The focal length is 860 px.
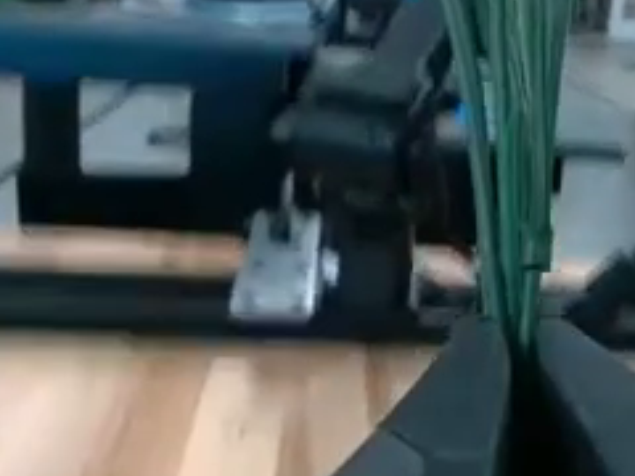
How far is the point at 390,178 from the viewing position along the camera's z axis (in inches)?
19.22

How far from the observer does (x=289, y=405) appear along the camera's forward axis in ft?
1.517

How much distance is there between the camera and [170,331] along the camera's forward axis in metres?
0.531

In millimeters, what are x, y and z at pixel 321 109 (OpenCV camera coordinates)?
(4, -77, 515)

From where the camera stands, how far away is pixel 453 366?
90mm

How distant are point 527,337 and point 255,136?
77.8cm

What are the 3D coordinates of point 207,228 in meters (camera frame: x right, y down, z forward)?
(-0.109, -0.010, 0.908)

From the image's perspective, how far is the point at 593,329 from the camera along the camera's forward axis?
0.524m

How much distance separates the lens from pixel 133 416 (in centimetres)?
44.8

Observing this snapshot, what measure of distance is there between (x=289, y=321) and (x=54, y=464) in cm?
16.8

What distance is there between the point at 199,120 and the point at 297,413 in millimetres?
466

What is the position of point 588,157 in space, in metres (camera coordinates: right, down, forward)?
(0.274, -0.081, 0.836)

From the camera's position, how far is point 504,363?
8.9 centimetres

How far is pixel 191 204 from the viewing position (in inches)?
35.35

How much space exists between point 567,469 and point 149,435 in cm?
37.4

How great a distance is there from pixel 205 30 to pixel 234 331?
41.1 cm

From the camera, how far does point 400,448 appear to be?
0.071 m

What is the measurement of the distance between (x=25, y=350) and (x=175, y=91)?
0.395 meters
